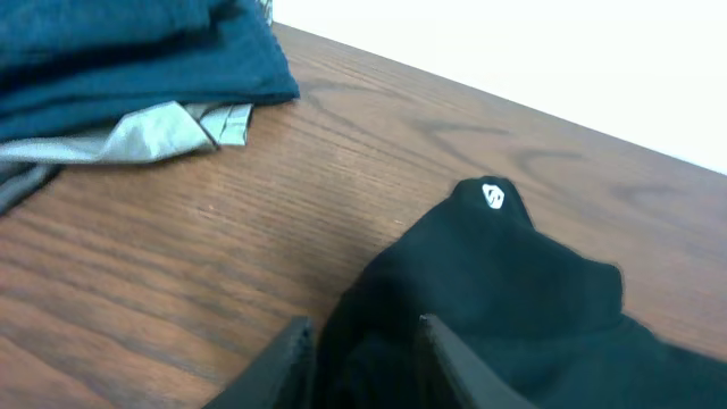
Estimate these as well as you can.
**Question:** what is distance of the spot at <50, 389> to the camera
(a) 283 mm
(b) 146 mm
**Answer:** b

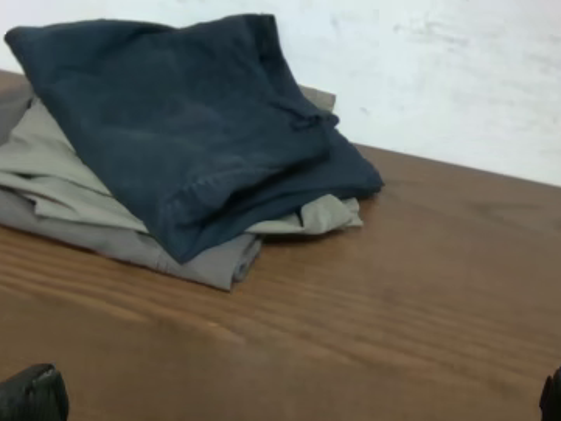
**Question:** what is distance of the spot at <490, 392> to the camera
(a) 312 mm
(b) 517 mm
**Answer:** a

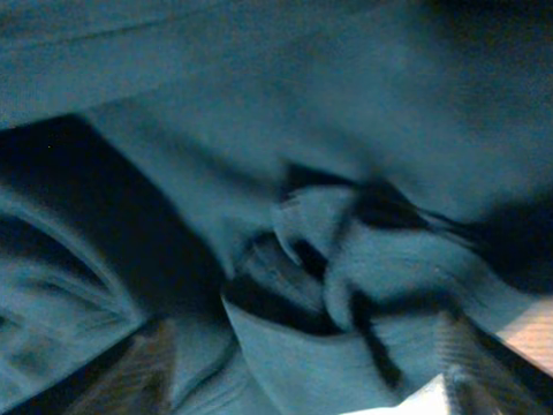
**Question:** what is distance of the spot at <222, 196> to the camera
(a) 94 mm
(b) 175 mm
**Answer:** b

